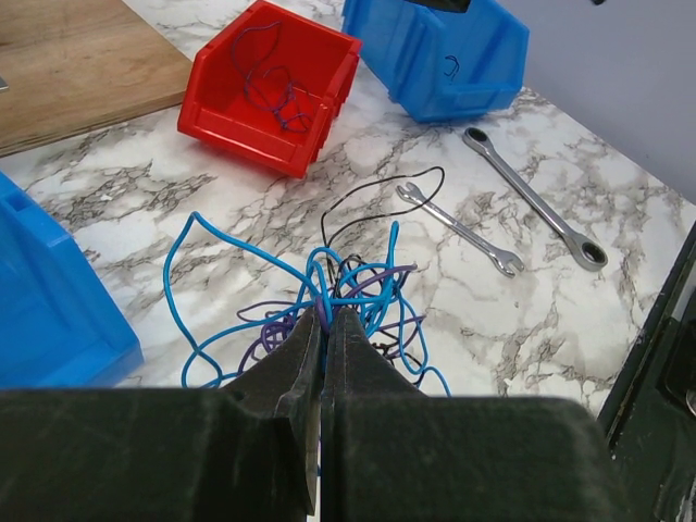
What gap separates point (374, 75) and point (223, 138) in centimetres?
28.8

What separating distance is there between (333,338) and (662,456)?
374 millimetres

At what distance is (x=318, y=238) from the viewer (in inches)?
14.87

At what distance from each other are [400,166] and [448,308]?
0.179 m

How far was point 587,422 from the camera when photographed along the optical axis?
0.110 ft

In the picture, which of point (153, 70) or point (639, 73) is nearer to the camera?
point (153, 70)

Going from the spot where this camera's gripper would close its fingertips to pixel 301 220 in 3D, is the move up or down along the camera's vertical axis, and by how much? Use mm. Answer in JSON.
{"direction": "up", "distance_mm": 60}

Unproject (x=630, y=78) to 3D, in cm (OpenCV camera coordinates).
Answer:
(40.9, -27.4, 61.6)

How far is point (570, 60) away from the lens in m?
0.656

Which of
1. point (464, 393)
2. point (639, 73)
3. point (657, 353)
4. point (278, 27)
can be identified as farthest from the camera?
point (639, 73)

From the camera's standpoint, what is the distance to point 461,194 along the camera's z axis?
0.472m

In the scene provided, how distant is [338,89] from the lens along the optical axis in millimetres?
384

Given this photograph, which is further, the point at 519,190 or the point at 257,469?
the point at 519,190

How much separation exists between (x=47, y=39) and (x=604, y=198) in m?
0.657

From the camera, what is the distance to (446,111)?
515mm

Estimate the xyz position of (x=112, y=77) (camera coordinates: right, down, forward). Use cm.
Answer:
(-23.1, -18.2, 40.7)

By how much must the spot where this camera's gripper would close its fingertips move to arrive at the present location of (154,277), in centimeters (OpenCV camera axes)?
(-13.8, -1.0, 16.3)

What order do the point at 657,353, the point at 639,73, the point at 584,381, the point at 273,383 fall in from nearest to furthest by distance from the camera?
the point at 273,383 < the point at 584,381 < the point at 657,353 < the point at 639,73

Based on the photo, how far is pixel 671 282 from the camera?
1.595 ft

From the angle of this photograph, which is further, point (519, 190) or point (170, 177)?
point (519, 190)

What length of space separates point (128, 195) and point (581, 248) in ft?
1.474

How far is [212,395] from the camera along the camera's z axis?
34 mm

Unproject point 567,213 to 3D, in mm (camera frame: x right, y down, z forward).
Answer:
(259, -63, 508)

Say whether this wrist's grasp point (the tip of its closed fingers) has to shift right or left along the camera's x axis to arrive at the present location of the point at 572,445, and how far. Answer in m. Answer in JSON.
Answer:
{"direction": "right", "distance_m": 0.023}

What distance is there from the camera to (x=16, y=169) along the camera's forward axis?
333 mm

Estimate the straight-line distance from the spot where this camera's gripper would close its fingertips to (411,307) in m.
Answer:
0.218

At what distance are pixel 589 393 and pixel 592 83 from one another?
0.515 m
